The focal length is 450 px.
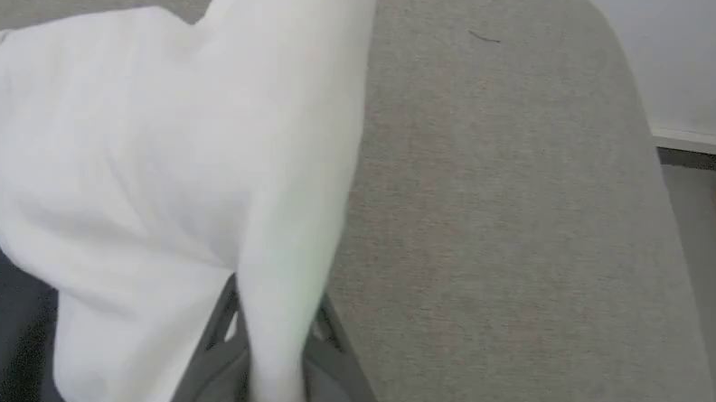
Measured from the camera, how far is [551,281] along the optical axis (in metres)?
0.239

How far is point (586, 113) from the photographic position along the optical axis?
0.302 m

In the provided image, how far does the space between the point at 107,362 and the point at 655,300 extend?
0.263m

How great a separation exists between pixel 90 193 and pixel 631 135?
1.017ft

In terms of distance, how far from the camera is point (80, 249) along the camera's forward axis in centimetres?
11.6

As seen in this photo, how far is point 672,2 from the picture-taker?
51.0cm

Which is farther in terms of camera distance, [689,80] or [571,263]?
[689,80]

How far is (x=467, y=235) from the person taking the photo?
9.31 inches

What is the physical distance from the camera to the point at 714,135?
71.1 cm

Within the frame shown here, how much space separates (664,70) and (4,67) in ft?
2.217

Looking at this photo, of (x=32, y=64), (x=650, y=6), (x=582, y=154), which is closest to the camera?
(x=32, y=64)

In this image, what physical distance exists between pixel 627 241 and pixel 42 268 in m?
0.280

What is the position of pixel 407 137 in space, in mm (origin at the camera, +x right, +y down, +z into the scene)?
(25, -34, 253)

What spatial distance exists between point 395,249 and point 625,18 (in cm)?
45.6

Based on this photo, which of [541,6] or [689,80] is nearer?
[541,6]

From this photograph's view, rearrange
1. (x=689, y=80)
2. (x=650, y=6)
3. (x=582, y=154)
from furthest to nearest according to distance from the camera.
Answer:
(x=689, y=80), (x=650, y=6), (x=582, y=154)

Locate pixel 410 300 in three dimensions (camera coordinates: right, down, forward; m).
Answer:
(0.023, 0.047, 0.213)

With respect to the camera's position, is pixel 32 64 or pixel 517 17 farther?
pixel 517 17

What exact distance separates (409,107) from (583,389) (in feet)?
0.540

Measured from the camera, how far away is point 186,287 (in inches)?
4.10

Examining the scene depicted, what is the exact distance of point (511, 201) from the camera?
0.253 meters

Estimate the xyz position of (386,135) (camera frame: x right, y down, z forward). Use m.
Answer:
(0.014, -0.035, 0.250)

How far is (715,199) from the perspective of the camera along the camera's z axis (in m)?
0.741
